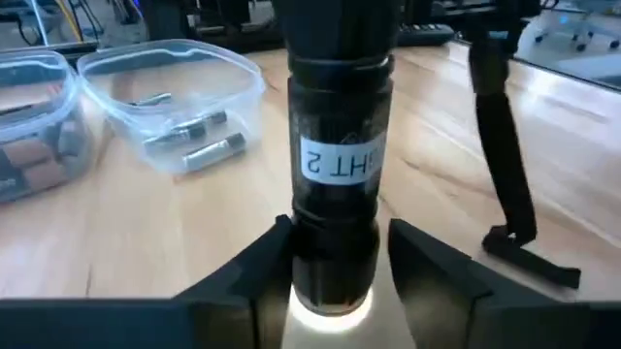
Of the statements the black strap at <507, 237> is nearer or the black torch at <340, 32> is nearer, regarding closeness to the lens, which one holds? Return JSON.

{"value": "the black torch is nearer"}

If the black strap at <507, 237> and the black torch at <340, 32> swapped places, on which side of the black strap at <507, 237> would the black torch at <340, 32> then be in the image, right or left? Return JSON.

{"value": "right"}

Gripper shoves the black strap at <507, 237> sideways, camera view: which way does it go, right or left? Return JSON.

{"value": "right"}

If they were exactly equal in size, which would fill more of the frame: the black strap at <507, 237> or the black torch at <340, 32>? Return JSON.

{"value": "the black torch"}

